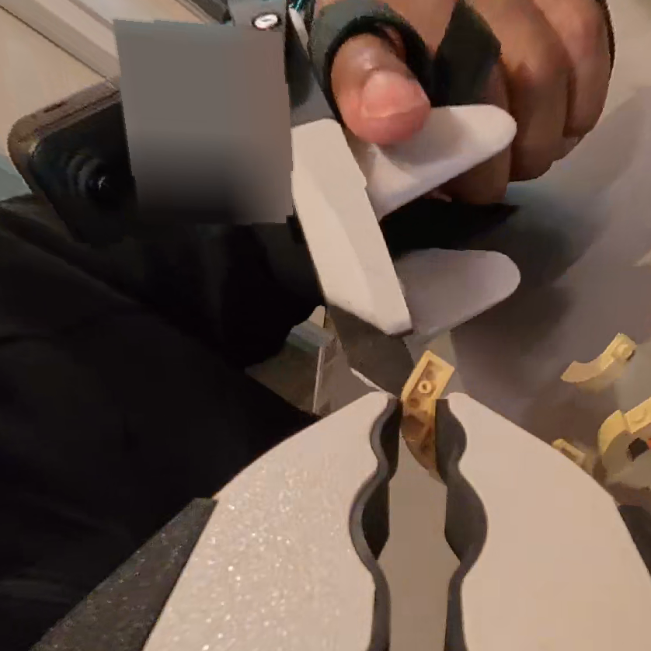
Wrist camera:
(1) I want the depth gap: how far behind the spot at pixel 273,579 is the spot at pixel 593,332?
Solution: 14.5 cm
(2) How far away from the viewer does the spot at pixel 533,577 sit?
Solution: 7.4 cm
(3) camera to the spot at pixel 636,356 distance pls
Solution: 19.8 cm
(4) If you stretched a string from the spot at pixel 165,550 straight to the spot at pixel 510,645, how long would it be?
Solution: 4.8 cm
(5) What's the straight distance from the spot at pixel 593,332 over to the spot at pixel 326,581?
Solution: 17.9 cm
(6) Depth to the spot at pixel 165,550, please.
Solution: 8.5 cm
